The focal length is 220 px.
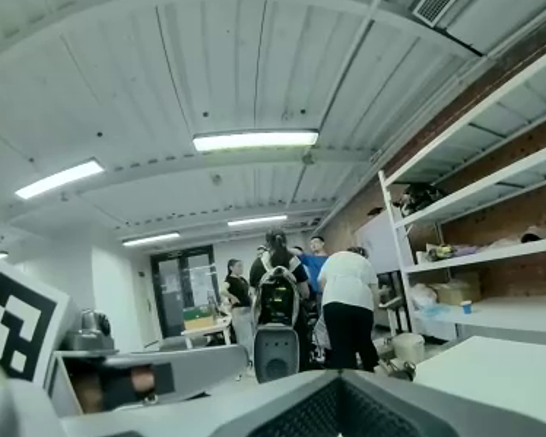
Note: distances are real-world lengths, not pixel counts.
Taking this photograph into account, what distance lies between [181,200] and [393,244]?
3656 mm

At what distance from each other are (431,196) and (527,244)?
0.80 metres

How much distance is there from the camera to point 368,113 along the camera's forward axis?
2.40m

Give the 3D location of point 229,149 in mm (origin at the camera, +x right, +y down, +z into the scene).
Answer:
(-566, -877, 2974)

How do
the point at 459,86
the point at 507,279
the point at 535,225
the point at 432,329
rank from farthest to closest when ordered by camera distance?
the point at 432,329, the point at 459,86, the point at 507,279, the point at 535,225

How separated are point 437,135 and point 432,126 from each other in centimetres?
12.4

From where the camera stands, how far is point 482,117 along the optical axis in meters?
0.94

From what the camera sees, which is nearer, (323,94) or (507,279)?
(507,279)

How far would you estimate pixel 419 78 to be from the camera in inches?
71.17

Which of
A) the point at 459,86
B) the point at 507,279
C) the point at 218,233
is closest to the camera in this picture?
the point at 507,279

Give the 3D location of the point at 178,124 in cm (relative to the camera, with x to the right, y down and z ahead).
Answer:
(-102.9, -99.9, 241.9)

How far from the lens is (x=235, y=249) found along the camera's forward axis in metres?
5.65

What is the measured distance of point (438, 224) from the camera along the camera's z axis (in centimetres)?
183.7

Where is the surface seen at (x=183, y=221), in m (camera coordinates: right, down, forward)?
(-1.898, 0.025, 4.850)

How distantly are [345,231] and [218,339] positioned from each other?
3129mm

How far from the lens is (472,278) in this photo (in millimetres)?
1256

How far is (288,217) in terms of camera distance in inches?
206.89

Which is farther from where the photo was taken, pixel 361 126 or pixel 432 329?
pixel 361 126

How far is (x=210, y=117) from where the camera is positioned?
2394mm

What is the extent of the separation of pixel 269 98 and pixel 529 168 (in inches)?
86.83

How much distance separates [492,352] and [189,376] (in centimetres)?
69.4

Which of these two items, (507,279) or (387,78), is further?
(387,78)

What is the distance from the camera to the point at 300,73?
1930 mm
